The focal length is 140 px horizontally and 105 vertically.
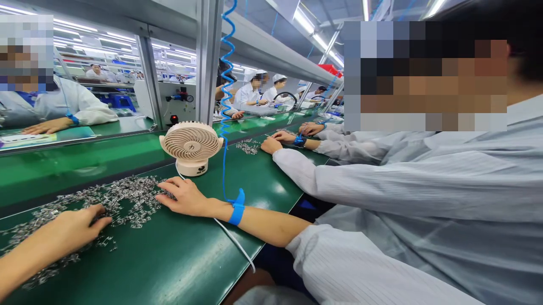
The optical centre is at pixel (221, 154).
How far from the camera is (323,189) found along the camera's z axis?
0.320 metres

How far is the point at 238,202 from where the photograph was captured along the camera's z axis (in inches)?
10.84

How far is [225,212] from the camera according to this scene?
0.842ft

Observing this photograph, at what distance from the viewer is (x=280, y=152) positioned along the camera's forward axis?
0.492 metres

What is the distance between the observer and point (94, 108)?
29.03 inches

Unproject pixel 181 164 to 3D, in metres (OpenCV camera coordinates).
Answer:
(-0.112, 0.037, 0.380)

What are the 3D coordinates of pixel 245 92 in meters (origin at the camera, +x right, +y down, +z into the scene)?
(0.308, -1.091, 1.791)

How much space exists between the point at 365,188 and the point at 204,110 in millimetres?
451

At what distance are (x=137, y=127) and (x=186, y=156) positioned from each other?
75.5 cm

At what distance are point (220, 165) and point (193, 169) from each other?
11.3 centimetres

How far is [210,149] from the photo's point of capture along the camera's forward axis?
33.9cm

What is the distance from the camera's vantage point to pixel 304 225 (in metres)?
0.241

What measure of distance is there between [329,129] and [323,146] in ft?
1.173

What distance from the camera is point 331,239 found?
16.8 centimetres

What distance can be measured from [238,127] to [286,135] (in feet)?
1.680

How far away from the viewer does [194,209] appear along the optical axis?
0.254 m

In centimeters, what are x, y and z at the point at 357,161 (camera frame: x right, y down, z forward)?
(63.9, 4.3, 63.8)
